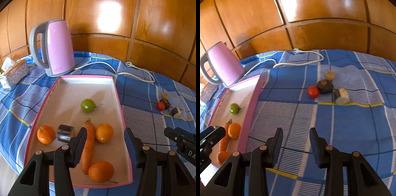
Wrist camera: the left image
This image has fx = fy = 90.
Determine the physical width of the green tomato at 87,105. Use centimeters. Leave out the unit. 3.1
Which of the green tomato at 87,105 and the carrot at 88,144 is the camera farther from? green tomato
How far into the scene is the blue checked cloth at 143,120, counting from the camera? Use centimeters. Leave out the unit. 23.0
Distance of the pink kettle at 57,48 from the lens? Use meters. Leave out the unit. 0.260
